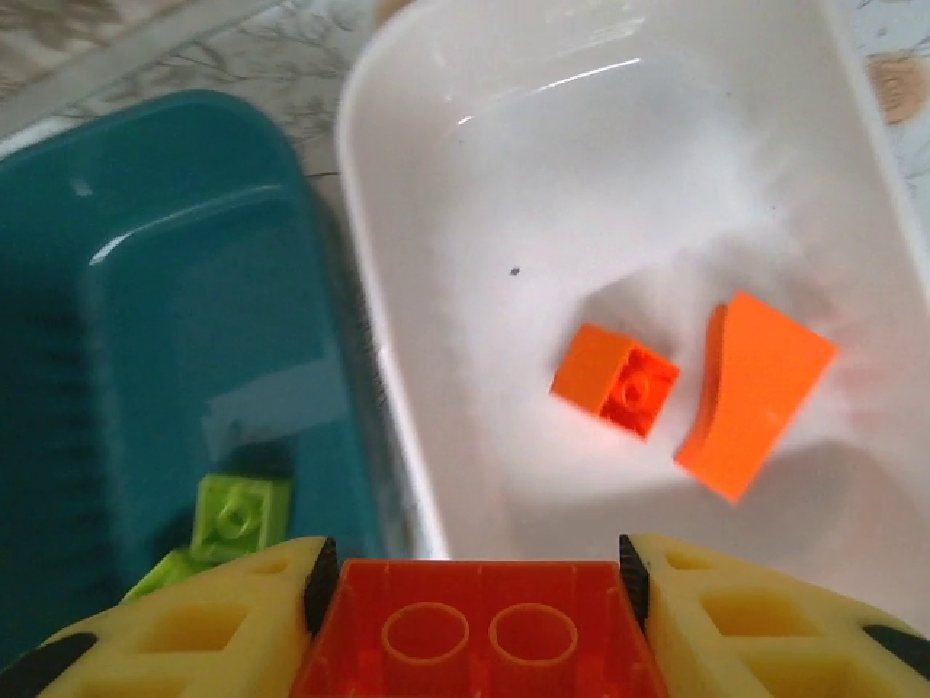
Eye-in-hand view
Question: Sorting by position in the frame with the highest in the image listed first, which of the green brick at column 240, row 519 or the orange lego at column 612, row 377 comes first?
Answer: the orange lego

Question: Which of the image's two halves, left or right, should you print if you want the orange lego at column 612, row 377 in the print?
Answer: right

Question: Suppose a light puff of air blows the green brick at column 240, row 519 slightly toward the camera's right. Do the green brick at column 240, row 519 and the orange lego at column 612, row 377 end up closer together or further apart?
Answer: closer together

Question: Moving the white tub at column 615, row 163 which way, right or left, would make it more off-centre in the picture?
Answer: right

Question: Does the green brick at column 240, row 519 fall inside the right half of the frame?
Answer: no

